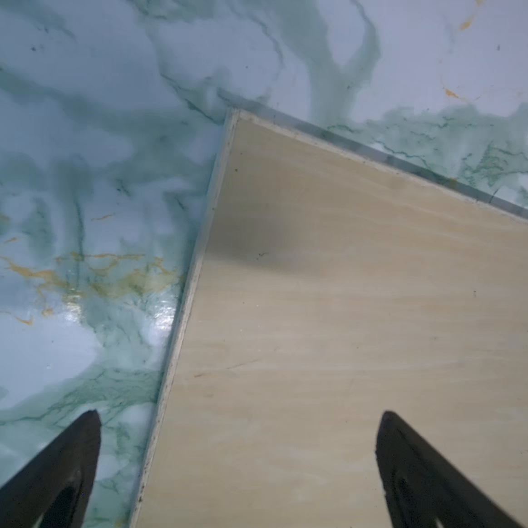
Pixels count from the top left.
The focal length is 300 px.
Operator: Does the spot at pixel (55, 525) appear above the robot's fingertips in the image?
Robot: no
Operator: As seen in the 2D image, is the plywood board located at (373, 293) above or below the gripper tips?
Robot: above
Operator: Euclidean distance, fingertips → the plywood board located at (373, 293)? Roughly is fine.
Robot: 10 centimeters
